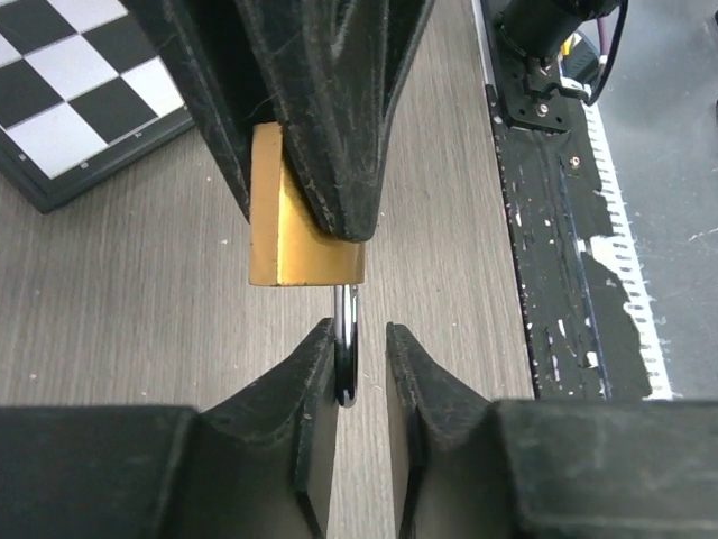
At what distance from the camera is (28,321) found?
0.836 feet

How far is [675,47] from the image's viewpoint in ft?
1.841

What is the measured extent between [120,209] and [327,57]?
25.1 cm

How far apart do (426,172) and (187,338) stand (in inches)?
8.39

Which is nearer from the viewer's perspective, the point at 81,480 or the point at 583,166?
the point at 81,480

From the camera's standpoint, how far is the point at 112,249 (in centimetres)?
28.1

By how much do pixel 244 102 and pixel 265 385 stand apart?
54 mm

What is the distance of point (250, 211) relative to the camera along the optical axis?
0.303 feet

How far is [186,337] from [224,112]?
0.212 metres

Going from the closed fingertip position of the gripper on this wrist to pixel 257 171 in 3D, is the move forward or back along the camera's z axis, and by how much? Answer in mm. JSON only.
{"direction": "back", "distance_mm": 58}

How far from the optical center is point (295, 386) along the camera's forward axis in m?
0.092

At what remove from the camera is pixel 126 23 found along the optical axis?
12.24 inches

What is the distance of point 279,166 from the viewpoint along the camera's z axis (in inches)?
3.52

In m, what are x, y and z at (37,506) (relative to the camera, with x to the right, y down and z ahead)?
(-0.020, 0.015, 0.031)

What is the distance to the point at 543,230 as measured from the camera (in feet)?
1.292

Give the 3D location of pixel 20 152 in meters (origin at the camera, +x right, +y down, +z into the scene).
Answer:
(-0.182, -0.063, 0.263)

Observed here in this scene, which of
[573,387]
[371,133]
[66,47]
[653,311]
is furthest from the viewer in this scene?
[653,311]

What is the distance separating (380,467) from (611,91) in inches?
17.33

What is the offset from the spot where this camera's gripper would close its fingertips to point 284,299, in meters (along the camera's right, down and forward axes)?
(-0.047, 0.000, 0.154)

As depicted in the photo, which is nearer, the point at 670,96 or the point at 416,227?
the point at 416,227

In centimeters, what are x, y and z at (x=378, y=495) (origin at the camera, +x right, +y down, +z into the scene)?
(1.2, 13.1, 28.0)

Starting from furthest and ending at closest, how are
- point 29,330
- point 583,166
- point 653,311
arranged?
point 583,166
point 653,311
point 29,330

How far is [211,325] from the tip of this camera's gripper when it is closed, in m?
0.161

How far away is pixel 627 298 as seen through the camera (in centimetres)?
39.5

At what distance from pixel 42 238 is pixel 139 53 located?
0.130 metres

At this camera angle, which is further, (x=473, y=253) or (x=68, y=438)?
(x=473, y=253)

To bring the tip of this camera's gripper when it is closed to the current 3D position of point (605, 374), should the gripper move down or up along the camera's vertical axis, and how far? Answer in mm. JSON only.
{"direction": "down", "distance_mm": 61}
